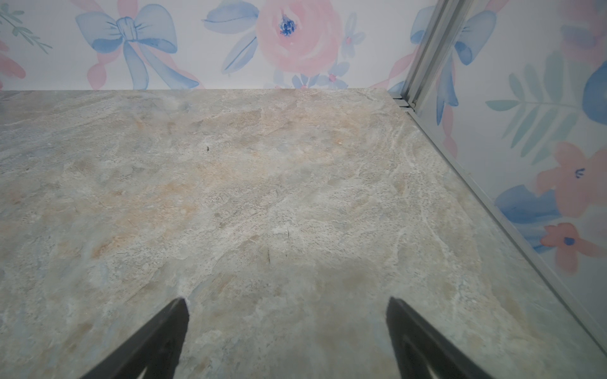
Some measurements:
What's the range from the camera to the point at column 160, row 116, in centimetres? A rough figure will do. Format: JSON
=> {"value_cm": 32}
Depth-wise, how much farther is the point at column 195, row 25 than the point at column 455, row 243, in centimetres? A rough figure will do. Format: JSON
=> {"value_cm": 14}
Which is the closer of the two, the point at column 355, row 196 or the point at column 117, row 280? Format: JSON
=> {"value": "point at column 117, row 280"}
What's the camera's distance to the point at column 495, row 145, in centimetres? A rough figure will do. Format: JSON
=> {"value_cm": 29}
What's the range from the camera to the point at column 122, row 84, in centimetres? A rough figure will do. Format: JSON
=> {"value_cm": 39}
